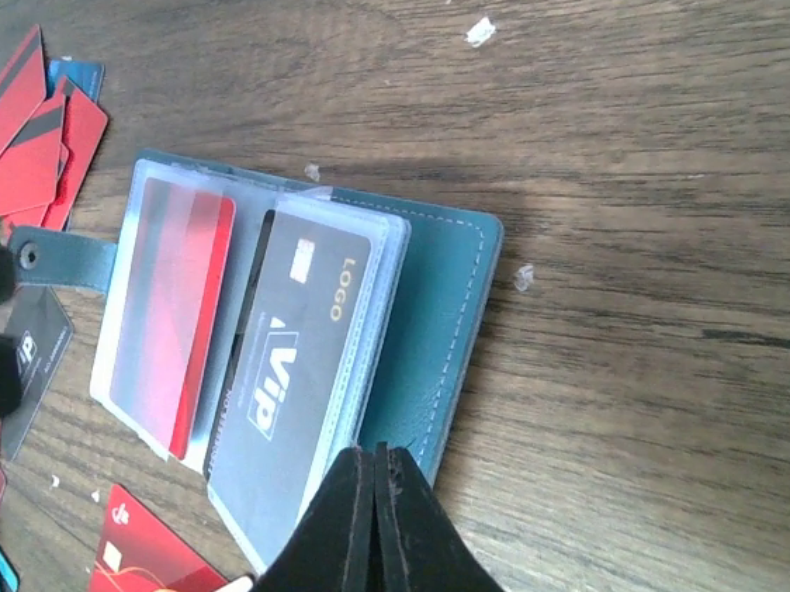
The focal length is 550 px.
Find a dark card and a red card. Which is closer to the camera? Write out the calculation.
Dark card: pixel (277, 402), depth ≈ 14.3 cm
Red card: pixel (149, 574), depth ≈ 20.2 cm
Compare the depths: 14.3 < 20.2
Answer: dark card
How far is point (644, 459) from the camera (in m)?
0.114
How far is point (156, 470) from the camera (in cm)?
20.5
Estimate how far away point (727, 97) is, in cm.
11.1
